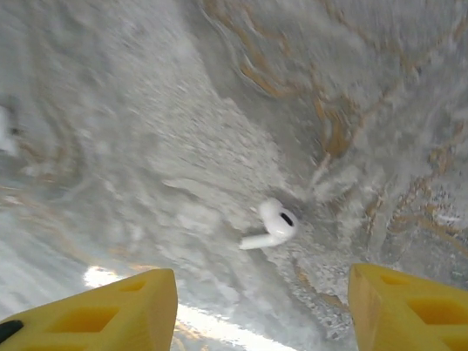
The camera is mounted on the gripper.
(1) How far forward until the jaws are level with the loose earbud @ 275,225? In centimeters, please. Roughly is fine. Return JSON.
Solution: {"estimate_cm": 6}
